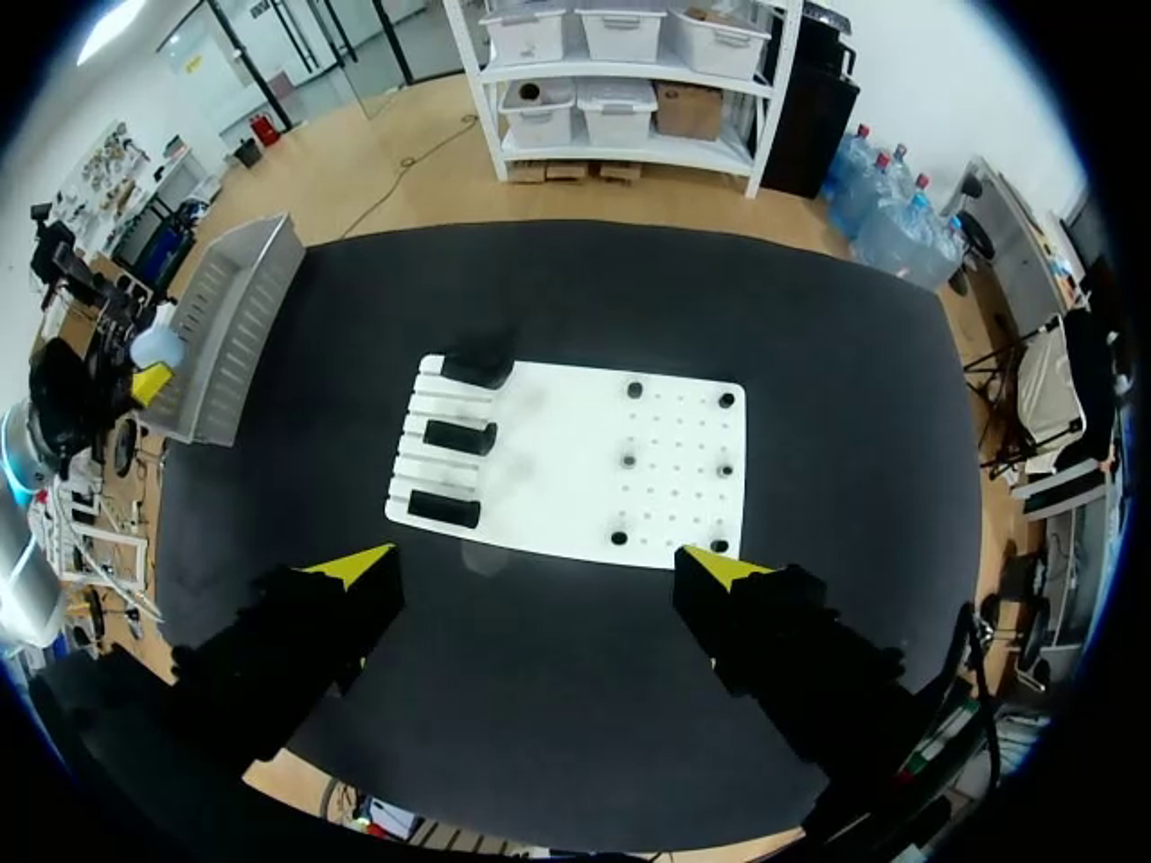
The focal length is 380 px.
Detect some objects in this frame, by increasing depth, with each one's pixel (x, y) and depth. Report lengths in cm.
- white pegboard: [585, 464]; 29.8 cm
- white plastic bin: [617, 112]; 108.2 cm
- white plastic bin: [538, 114]; 113.5 cm
- white storage shelf: [729, 155]; 121.8 cm
- brown cardboard box: [626, 173]; 136.1 cm
- brown cardboard box: [567, 171]; 140.7 cm

